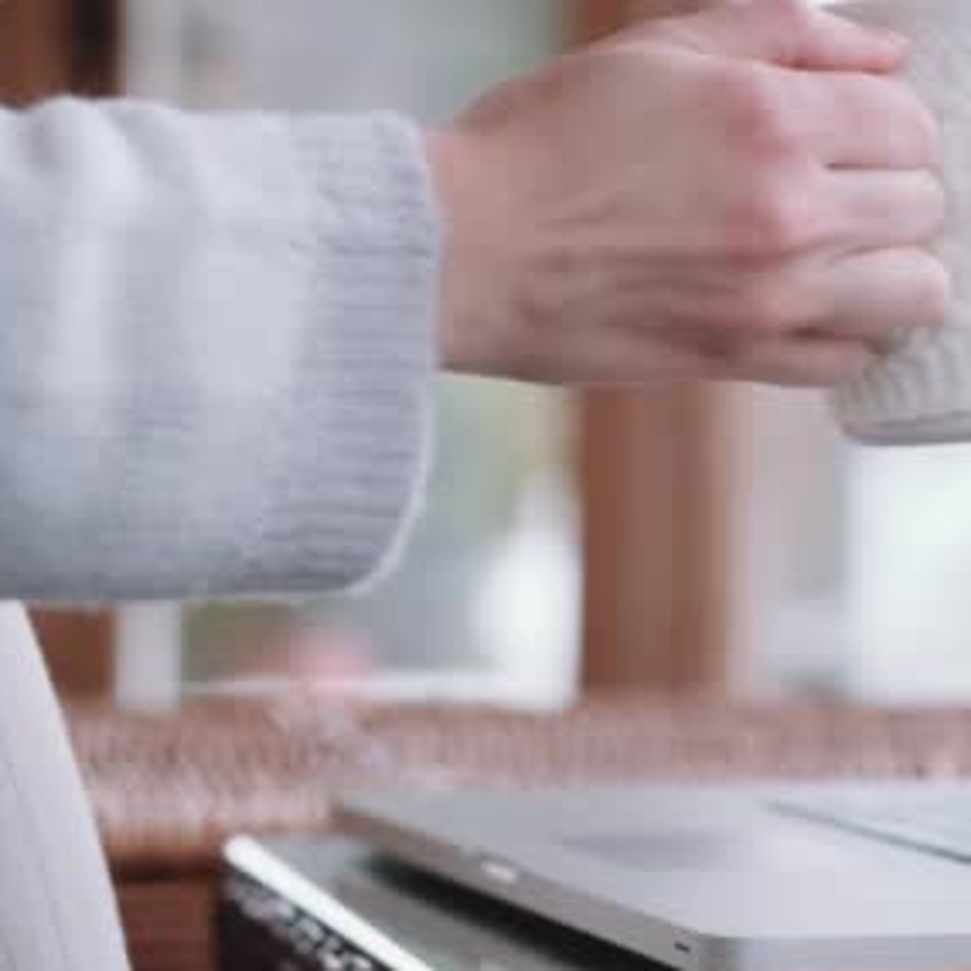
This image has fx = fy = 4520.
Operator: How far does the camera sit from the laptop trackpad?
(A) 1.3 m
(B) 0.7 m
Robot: (A) 1.3 m
